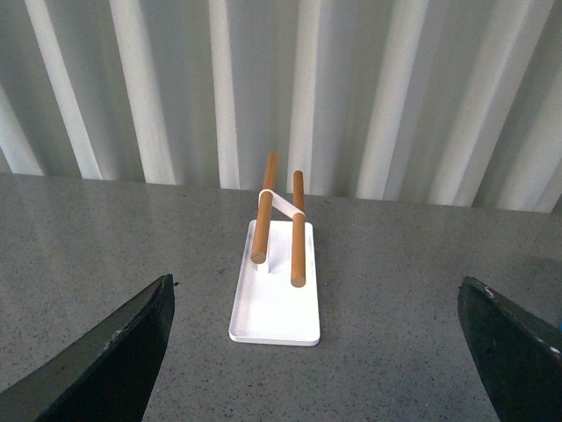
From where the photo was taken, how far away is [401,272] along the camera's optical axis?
1.717 ft

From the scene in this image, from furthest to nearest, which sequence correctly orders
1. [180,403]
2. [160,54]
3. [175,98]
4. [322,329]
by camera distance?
[175,98] → [160,54] → [322,329] → [180,403]

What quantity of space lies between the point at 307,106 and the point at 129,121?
13.94 inches

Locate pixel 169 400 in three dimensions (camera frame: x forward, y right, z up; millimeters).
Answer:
(342, -109, -181)

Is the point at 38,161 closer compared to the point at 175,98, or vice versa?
the point at 175,98

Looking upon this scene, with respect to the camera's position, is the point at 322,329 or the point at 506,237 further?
the point at 506,237

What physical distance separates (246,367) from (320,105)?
0.436m

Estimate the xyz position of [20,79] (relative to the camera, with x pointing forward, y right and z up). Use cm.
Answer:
(65.5, -49.0, 25.8)

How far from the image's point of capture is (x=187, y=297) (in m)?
0.461

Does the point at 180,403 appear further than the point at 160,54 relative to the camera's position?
No

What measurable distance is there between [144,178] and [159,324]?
73.9 cm

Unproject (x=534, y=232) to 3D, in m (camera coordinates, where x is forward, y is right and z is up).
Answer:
(0.639, 0.467, -0.030)

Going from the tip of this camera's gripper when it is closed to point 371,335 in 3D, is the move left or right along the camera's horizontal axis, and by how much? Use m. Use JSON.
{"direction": "right", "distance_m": 0.100}

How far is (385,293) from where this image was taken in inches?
19.07

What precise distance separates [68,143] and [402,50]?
66.6 cm

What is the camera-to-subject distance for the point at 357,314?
1.472 ft

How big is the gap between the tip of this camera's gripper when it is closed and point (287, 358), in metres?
0.317

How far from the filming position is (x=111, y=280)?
1.587 ft

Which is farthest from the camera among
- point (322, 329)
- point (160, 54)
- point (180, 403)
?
point (160, 54)

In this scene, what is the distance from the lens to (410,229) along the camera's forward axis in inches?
24.75

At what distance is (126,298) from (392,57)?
1.765ft

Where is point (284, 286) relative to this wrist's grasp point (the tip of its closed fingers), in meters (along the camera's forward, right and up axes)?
(0.382, -0.004, -0.075)

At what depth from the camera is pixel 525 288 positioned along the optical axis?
50.5cm

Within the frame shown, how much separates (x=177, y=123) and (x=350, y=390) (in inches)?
21.43

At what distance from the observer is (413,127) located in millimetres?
630

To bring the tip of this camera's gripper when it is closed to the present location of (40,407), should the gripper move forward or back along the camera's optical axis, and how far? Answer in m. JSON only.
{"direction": "back", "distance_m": 0.046}

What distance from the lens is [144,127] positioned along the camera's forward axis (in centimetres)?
65.6
